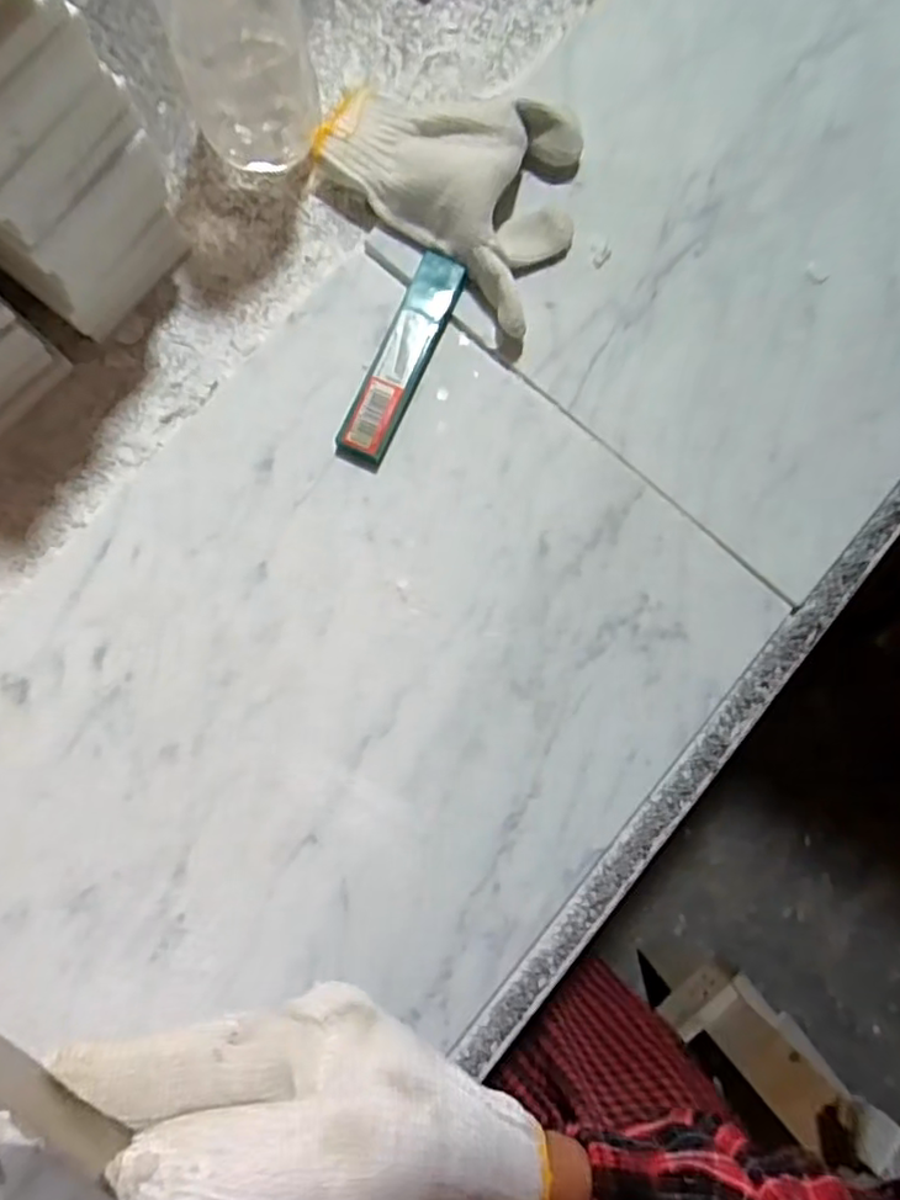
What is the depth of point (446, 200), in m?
0.360
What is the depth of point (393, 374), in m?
0.373
